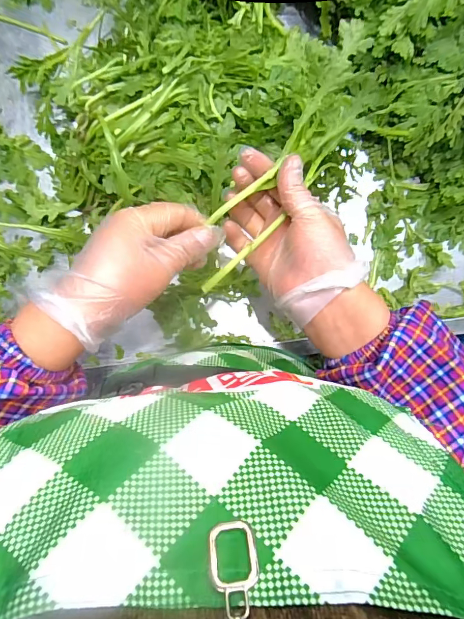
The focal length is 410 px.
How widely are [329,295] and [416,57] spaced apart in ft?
0.90

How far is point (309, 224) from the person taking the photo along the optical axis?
0.30 meters

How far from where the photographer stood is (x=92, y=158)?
407 millimetres

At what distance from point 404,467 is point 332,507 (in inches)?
1.96

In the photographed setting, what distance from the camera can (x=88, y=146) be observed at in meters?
0.40

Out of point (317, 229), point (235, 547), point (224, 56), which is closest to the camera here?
point (235, 547)

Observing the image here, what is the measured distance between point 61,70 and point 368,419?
1.469 feet

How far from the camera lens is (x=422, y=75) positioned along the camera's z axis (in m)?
0.40

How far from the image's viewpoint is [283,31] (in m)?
0.42

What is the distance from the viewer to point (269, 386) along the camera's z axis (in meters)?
0.23

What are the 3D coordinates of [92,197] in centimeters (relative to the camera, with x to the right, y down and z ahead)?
(-15.1, -12.1, 43.8)

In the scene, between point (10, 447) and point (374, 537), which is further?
point (10, 447)

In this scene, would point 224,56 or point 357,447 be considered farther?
point 224,56

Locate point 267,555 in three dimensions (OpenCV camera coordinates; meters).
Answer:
(0.013, 0.087, 0.144)

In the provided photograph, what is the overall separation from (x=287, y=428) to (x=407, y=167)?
0.38 metres

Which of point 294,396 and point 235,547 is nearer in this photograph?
point 235,547

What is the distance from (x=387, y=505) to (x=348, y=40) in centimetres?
29.8

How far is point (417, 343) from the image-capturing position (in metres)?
0.28

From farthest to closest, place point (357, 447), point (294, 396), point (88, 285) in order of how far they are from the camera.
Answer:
1. point (88, 285)
2. point (294, 396)
3. point (357, 447)

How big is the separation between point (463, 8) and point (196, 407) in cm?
42.5

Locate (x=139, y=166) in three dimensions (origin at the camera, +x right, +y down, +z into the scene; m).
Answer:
(-0.090, -0.139, 0.395)

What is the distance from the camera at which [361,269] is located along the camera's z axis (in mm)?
304

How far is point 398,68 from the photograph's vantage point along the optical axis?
15.66 inches
